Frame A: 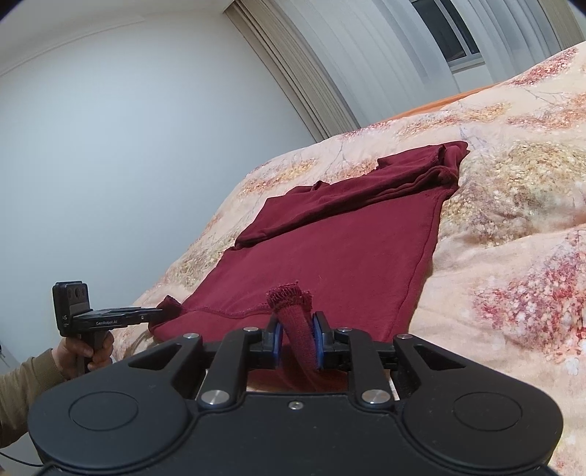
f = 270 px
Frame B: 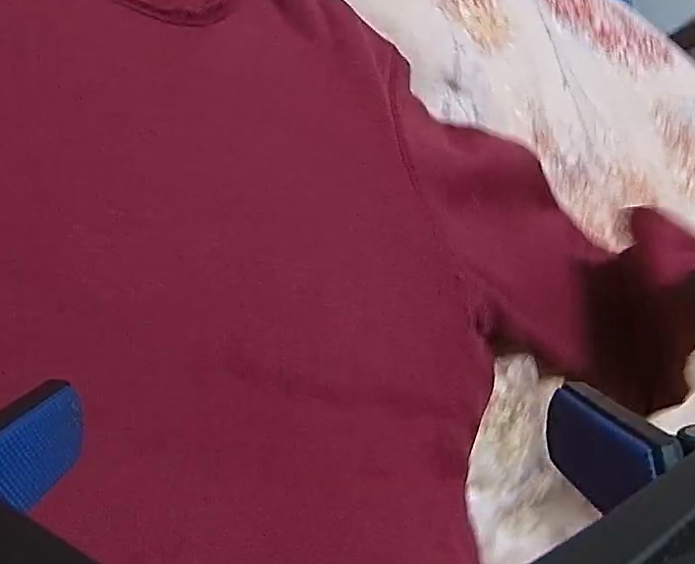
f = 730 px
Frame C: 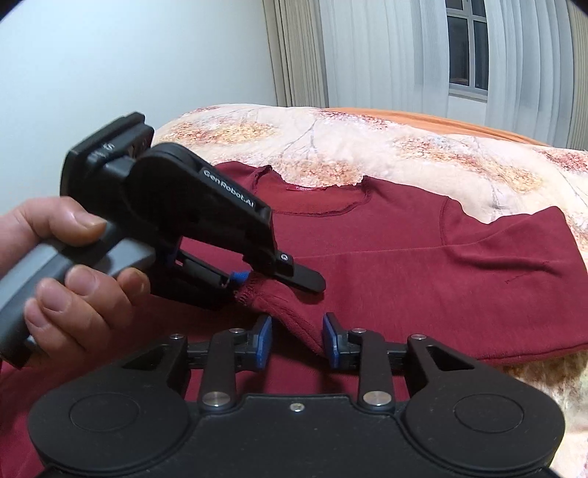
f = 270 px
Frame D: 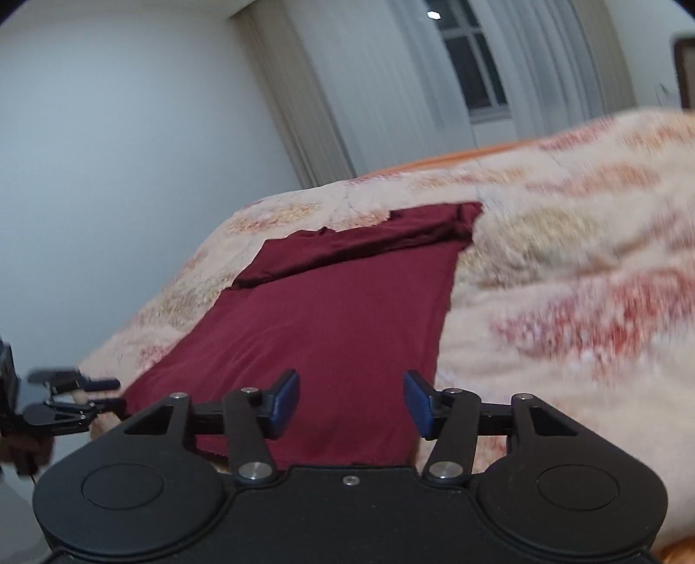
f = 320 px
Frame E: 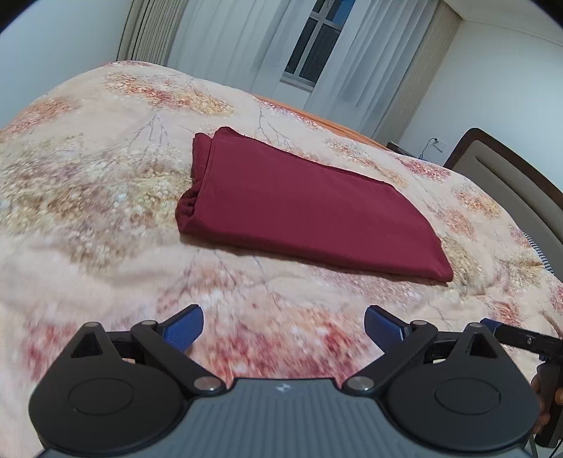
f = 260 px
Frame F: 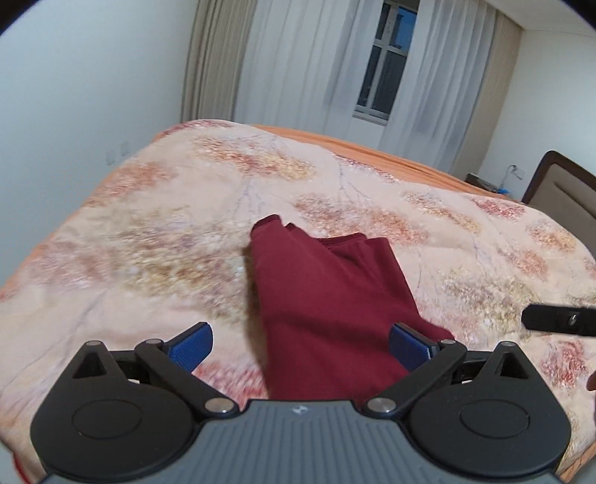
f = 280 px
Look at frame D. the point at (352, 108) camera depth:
2.50 m.
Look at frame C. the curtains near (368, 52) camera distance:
1.91 m.
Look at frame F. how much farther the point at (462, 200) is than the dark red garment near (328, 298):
0.54 m.
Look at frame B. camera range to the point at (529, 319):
0.35 m.
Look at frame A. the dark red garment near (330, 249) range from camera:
0.33 m.
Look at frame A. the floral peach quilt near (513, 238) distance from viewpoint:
0.19 m.
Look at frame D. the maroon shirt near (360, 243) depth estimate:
0.50 m.
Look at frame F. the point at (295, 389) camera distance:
0.22 m.
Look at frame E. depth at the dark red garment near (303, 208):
0.33 m.
